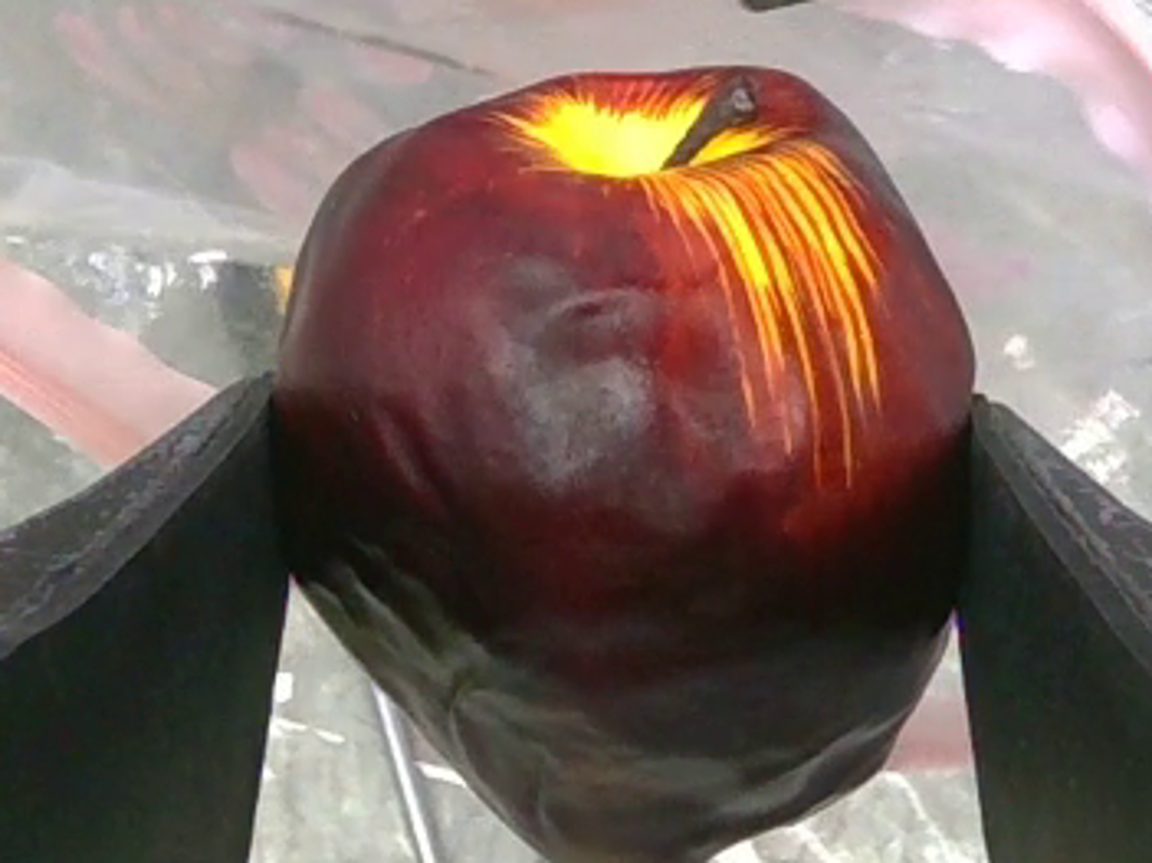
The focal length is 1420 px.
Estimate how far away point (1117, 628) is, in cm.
8.7
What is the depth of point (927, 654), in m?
0.133
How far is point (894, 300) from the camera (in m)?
0.127
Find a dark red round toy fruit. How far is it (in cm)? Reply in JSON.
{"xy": [628, 349], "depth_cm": 11.7}
